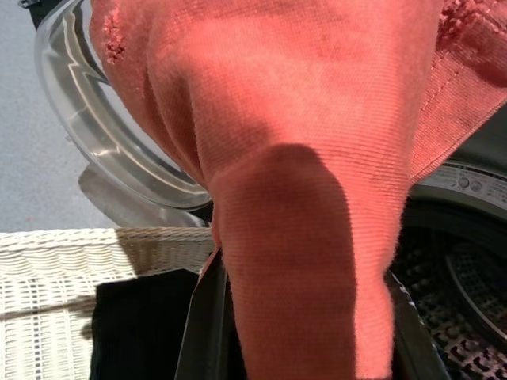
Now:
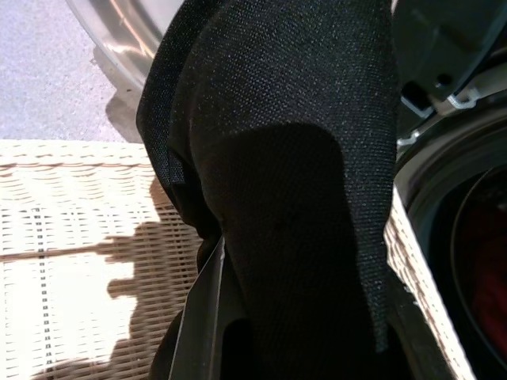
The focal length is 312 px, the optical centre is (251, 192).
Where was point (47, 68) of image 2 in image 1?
[25, 146]
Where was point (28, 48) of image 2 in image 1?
[8, 129]
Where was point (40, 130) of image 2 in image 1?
[16, 202]
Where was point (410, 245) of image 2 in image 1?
hidden
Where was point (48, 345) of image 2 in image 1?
out of view
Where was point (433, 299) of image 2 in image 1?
hidden
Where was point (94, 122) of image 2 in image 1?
[67, 192]
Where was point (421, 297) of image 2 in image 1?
hidden
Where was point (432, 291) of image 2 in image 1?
hidden
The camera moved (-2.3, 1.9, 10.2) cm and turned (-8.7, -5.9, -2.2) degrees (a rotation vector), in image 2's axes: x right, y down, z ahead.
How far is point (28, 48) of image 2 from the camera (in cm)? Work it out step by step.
Match in image 1: (8, 129)
Lens distortion: small
Without the rotation = (8, 129) rotated by (8.7, 5.9, 2.2) degrees = (50, 76)
Disparity in y = 76 − 48 = 28 px
Pixels from centre = 76 − 192 = -116 px
Depth = (focal length × move down − pixels from centre × move ahead) ÷ disparity = (312 × 1.9 − (-116) × 10.2) ÷ 28 = (592.8 − (-1183.2)) ÷ 28 = 1776 ÷ 28 = 63.4 cm
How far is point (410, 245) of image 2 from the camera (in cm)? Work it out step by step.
Match in image 1: hidden, so can't triangulate
Estimated depth ≈ 31.6 cm
